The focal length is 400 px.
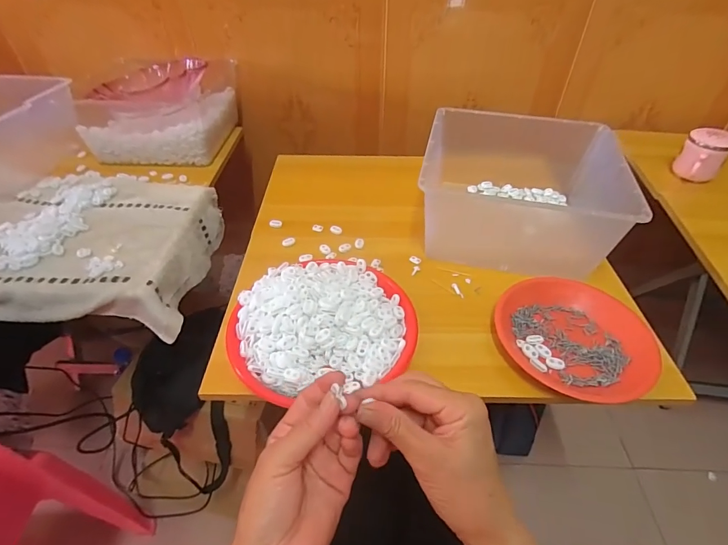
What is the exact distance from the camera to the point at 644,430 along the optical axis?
919 mm

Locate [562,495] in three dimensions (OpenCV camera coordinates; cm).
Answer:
(43.2, 48.8, 86.5)

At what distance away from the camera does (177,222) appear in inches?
26.97

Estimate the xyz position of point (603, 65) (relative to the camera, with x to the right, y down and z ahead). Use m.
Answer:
(0.545, -0.473, 0.904)

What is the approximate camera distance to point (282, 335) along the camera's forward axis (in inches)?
19.28

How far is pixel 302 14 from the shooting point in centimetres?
84.2

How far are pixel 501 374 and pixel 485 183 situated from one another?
0.419 m

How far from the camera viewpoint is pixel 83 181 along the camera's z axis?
0.759 m

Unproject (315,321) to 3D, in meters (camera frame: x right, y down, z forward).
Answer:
(-0.061, 0.062, 0.503)

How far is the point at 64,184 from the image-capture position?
0.752 m

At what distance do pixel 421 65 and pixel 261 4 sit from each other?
36.8 centimetres

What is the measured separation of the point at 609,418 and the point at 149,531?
1026 mm

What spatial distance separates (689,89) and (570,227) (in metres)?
0.589

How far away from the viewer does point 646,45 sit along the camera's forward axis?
2.871ft

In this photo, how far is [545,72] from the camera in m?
0.921

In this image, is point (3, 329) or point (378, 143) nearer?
point (3, 329)

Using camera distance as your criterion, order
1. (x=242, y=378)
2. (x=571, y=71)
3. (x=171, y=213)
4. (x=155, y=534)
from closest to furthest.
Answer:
(x=242, y=378), (x=171, y=213), (x=155, y=534), (x=571, y=71)

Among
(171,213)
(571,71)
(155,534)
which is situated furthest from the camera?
(571,71)

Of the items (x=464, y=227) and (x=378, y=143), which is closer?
(x=464, y=227)

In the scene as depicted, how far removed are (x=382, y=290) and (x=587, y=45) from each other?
2.530 ft

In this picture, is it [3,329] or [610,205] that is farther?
[3,329]

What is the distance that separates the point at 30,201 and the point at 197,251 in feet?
1.058

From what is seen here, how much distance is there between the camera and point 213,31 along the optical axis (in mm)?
871
